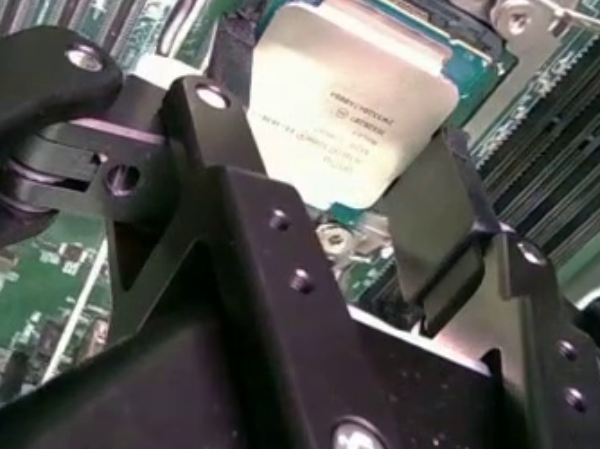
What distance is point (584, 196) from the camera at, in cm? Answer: 17.8 centimetres.
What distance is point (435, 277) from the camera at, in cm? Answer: 13.7 centimetres.
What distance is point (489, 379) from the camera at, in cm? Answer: 9.7 centimetres.
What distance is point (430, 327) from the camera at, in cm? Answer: 13.2 centimetres.
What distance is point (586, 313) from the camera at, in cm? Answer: 12.4 centimetres.
